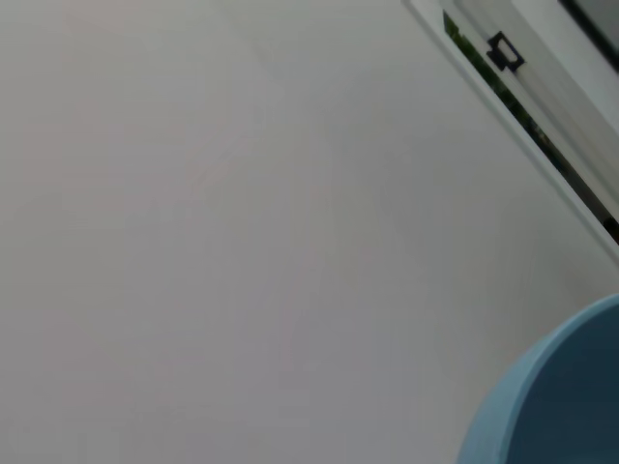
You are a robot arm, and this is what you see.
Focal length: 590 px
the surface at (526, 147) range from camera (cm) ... 104.2
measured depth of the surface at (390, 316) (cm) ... 57.6
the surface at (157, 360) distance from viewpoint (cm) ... 42.2
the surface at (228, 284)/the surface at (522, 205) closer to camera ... surface at (228, 284)
